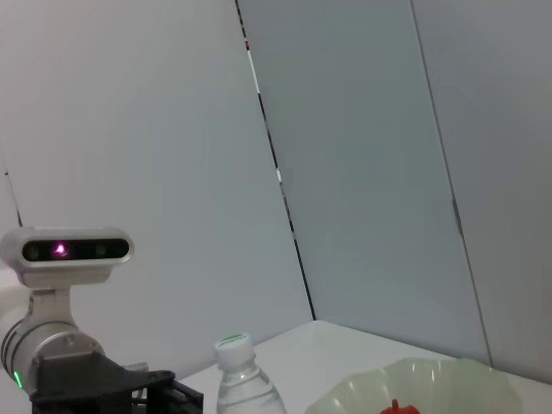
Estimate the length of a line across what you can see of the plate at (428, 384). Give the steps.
Real size ≈ 18.8 cm
Edge pixels: (335, 385), (511, 385)
Apparent size = 511 − 335 = 176 px
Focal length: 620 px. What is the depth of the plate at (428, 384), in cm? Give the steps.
Distance from the camera = focal length × real size ÷ apparent size = 620 × 18.8 ÷ 176 = 66.2 cm
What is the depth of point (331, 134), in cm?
94.9
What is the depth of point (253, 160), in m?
1.089
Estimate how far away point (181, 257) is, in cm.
101.9
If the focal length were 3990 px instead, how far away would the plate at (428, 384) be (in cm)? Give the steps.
Distance from the camera = focal length × real size ÷ apparent size = 3990 × 18.8 ÷ 176 = 426.2 cm
